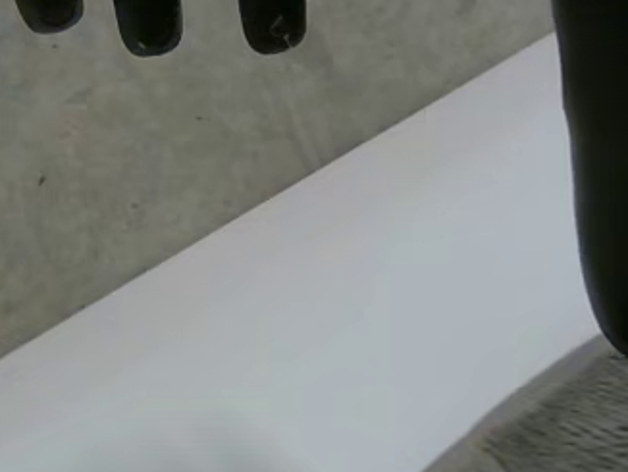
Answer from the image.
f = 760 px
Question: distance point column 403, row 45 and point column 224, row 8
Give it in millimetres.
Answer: 175 mm

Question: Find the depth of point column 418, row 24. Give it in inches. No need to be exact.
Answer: 27 in

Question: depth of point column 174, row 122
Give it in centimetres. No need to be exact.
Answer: 59 cm

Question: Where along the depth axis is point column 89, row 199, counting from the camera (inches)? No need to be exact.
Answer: 22 in

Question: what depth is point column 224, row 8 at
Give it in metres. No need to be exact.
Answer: 0.60 m

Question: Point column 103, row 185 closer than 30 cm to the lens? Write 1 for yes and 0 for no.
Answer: 0

